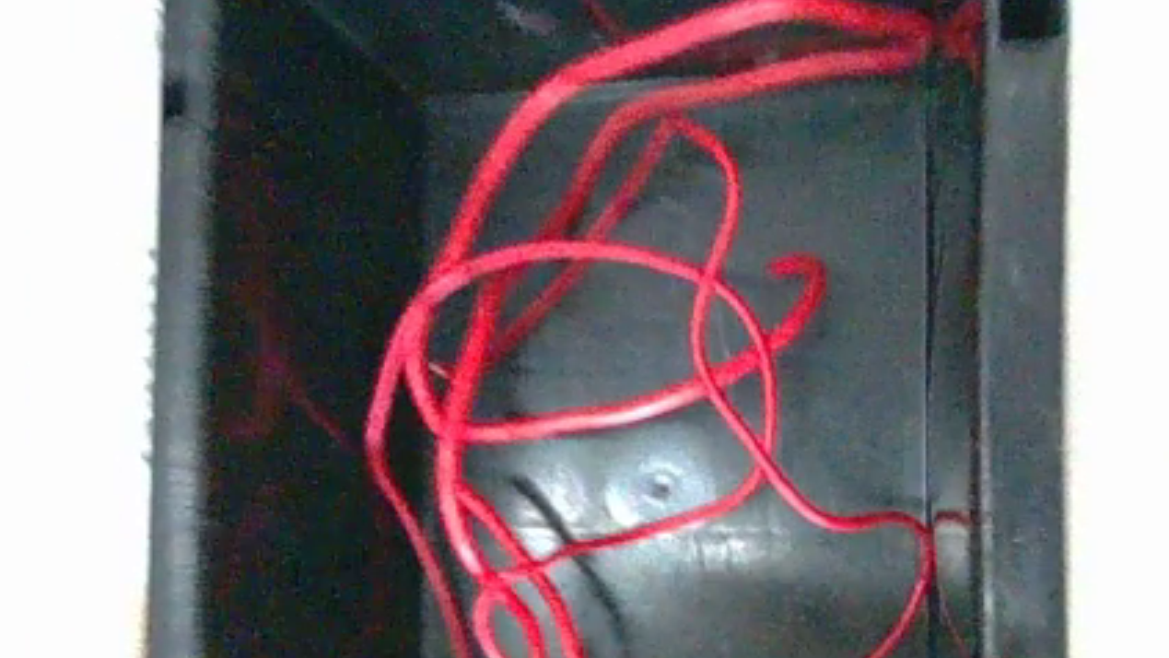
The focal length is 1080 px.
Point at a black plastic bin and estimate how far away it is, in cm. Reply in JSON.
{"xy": [368, 1], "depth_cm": 17.5}
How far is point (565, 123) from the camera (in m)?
0.214
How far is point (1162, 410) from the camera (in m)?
0.186
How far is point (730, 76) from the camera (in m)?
0.202
